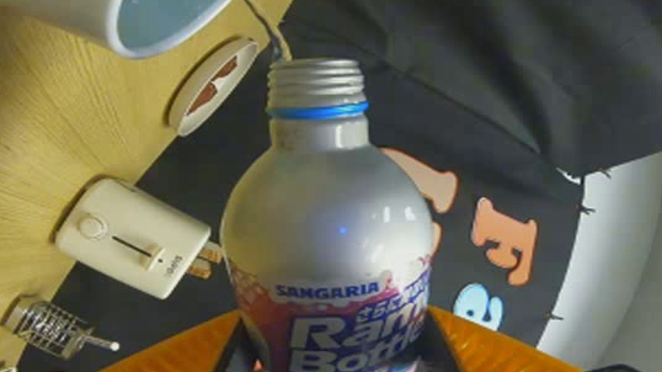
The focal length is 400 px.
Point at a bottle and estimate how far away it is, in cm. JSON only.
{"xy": [324, 235], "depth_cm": 9.6}
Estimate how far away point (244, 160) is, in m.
0.866
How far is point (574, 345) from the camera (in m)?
1.512
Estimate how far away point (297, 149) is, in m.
0.105
